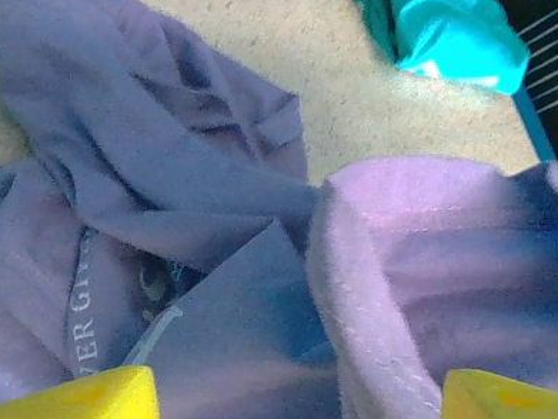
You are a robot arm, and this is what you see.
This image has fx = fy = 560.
### Which lies at the greater depth: pixel (500,144) or pixel (417,267)?
pixel (500,144)

### Seen from the camera, which is farther off, pixel (378,183) or pixel (43,171)?
pixel (43,171)

### the depth at pixel (330,265), in cm?
12.1

### When you look at this photo, can you tell me which of the two, pixel (428,151) or pixel (239,14), is positioned farther away from the camera that took it?
pixel (428,151)

